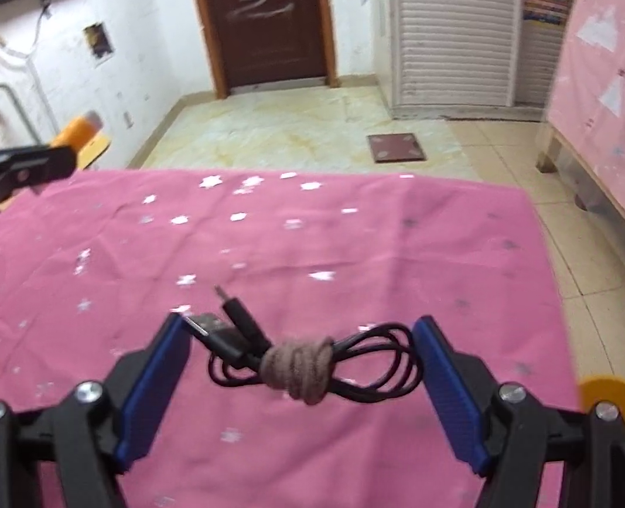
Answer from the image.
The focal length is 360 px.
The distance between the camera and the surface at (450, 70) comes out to one hundred sixty-nine centimetres.
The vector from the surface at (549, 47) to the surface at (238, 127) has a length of one hundred ninety-six centimetres.
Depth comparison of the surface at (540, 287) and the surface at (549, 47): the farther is the surface at (549, 47).
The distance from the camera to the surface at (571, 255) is one hundred eleven centimetres.
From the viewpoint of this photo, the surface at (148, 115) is one hundred ninety-five centimetres away.
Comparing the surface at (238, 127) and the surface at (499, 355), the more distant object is the surface at (238, 127).
